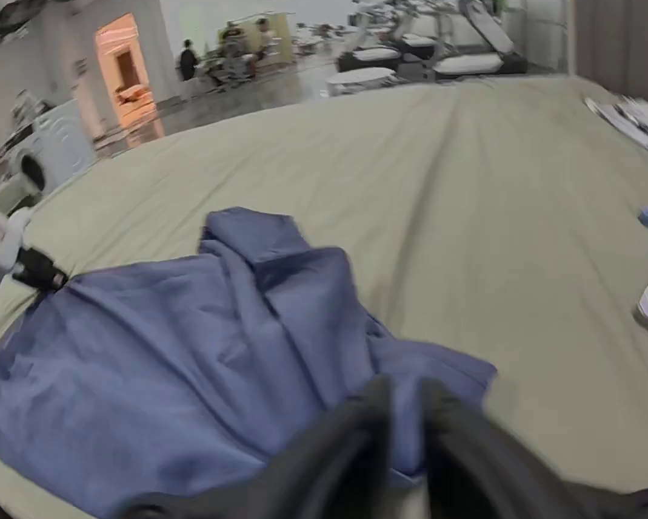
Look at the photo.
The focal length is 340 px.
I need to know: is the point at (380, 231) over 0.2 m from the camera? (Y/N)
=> Y
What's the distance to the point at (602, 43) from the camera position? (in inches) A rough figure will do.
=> 23
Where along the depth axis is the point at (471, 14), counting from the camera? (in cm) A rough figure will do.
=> 187
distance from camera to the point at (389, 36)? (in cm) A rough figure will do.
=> 430
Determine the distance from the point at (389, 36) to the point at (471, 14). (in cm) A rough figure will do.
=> 286
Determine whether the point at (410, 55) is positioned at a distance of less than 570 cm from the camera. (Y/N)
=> Y
